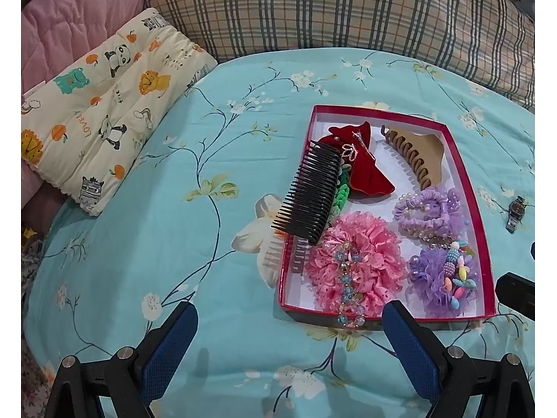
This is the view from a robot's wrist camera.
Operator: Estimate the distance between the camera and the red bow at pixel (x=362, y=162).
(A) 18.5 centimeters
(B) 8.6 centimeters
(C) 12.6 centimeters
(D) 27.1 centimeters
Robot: D
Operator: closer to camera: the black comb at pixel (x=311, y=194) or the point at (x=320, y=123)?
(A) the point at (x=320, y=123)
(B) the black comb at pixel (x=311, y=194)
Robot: B
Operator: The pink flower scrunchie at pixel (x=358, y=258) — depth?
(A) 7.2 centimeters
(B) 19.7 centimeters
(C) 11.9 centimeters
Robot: B
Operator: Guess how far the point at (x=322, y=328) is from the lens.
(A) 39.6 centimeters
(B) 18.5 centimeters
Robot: B
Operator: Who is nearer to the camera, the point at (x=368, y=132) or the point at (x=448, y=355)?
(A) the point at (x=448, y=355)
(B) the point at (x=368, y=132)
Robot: A
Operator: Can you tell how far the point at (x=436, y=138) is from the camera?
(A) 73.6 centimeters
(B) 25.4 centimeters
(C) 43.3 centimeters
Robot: B
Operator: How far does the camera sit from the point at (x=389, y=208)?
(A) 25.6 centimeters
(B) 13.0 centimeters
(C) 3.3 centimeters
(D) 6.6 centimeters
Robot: A
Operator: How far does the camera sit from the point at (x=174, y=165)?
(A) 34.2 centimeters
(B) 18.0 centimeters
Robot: A
